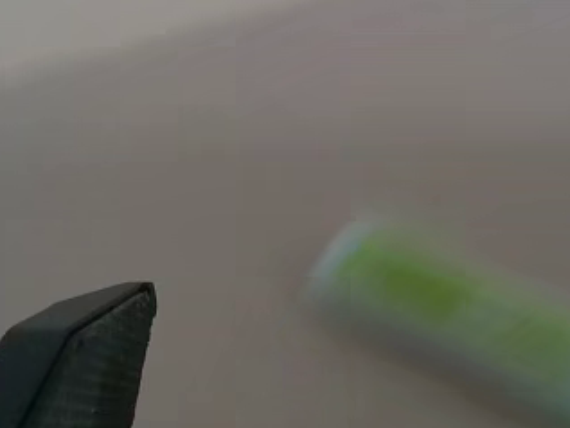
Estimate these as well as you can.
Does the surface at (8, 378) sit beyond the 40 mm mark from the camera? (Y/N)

Y

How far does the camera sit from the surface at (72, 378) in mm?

74

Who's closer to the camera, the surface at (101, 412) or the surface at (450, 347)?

surface at (101, 412)

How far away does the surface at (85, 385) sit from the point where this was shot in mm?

77

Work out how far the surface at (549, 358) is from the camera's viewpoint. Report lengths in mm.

173

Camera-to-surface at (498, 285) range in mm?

189

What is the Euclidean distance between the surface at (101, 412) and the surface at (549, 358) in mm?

128

